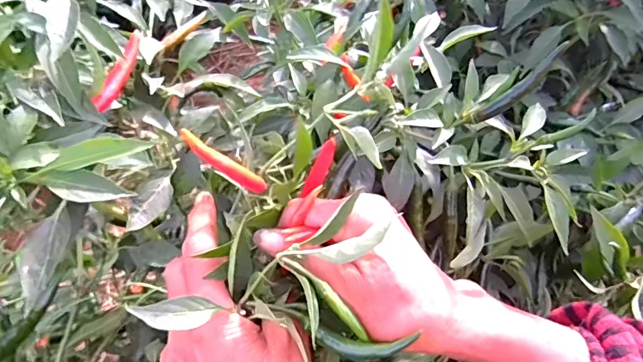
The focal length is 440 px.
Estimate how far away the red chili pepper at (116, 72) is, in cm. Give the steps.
Endpoints: (140, 34), (96, 108)
Actual size ≈ 5.7 cm
Size in the image = sqrt((140 - 96)^2 + (108 - 34)^2) = 86 px
Distance = focal length * actual size / size in the image = 440 * 5.7 / 86 = 29.2 cm
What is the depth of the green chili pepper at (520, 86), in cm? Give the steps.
Endpoints: (470, 121), (570, 44)
Actual size ≈ 7.8 cm
Size in the image = sqrt((570 - 470)^2 + (121 - 44)^2) = 126 px
Distance = focal length * actual size / size in the image = 440 * 7.8 / 126 = 27.2 cm
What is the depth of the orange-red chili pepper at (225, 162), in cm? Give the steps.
Endpoints: (179, 135), (265, 191)
Actual size ≈ 5.7 cm
Size in the image = sqrt((265 - 179)^2 + (191 - 135)^2) = 103 px
Distance = focal length * actual size / size in the image = 440 * 5.7 / 103 = 24.3 cm
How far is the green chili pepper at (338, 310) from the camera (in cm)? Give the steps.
Endpoints: (316, 281), (370, 341)
Actual size ≈ 4.2 cm
Size in the image = sqrt((370 - 316)^2 + (341 - 281)^2) = 81 px
Distance = focal length * actual size / size in the image = 440 * 4.2 / 81 = 22.8 cm
